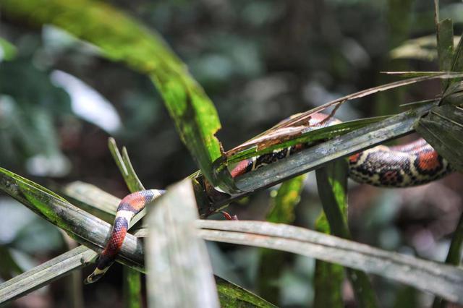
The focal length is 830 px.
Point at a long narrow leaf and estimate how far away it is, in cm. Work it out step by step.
Pixel: (330, 151)
Opposite edges: (218, 202), (431, 105)
Span in pixels = √((431 - 218)² + (202 - 105)²) = 234 px
Actual span ≈ 13.7 cm
Distance from the camera = focal length · actual span / span in pixels = 830 · 13.7 / 234 = 48.6 cm
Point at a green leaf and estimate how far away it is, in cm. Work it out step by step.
Pixel: (278, 215)
Opposite edges: (265, 298), (293, 178)
Span in pixels = √((293 - 265)² + (298 - 178)²) = 123 px
Actual span ≈ 8.7 cm
Distance from the camera = focal length · actual span / span in pixels = 830 · 8.7 / 123 = 58.7 cm
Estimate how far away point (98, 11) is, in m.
0.39
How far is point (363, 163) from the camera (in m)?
0.68
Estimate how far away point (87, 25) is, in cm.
39.5
